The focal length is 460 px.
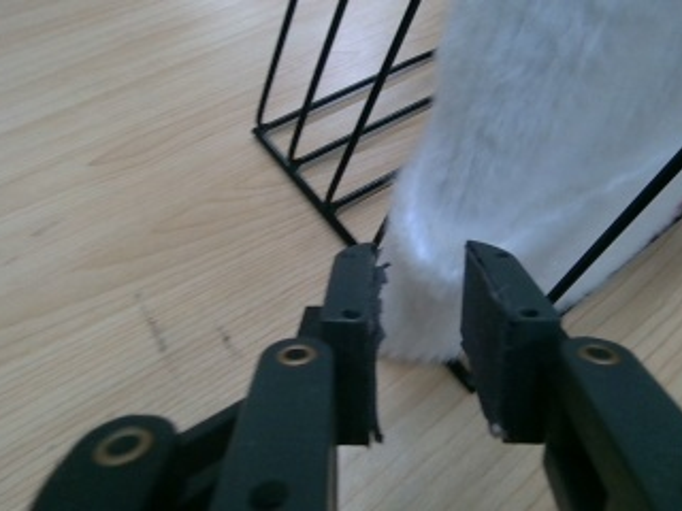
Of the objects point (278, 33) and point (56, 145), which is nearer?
point (56, 145)

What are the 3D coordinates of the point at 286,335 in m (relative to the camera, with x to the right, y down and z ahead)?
(-0.020, 0.030, 0.178)

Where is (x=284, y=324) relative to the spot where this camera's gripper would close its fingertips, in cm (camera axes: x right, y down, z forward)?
(-3.9, 1.9, 6.7)

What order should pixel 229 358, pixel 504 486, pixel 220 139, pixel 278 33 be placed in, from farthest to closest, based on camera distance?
pixel 278 33 → pixel 220 139 → pixel 229 358 → pixel 504 486

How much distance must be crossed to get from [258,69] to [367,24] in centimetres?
7.8

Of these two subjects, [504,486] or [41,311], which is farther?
[41,311]

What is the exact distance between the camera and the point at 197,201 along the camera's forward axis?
8.42 inches

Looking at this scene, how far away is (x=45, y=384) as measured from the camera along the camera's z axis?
0.562 feet

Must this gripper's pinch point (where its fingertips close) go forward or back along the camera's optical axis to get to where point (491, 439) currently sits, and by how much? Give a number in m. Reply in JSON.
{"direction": "forward", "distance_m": 0.041}

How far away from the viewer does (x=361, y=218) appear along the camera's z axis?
206 millimetres

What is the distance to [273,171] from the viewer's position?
223mm

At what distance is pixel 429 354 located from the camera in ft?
0.52

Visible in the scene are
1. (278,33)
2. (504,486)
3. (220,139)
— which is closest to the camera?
(504,486)

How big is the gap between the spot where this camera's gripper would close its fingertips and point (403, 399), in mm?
67

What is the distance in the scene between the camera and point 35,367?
0.17 meters

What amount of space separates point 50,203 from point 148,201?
43 mm

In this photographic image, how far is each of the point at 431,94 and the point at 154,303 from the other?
0.17 m

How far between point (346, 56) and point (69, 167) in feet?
0.52

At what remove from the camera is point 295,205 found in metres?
0.21

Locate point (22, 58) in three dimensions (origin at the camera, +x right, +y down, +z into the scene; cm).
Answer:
(-18.1, -11.2, 27.5)

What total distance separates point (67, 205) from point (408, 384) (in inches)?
6.66

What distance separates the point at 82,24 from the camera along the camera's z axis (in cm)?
29.3

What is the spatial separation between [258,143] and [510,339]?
0.634ft

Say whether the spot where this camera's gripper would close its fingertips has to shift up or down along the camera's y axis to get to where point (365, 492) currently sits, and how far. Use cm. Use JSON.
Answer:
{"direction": "down", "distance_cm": 6.9}

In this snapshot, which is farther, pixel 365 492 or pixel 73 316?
pixel 73 316

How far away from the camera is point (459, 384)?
0.539 feet

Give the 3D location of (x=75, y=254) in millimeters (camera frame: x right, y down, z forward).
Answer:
(-110, 0, 200)
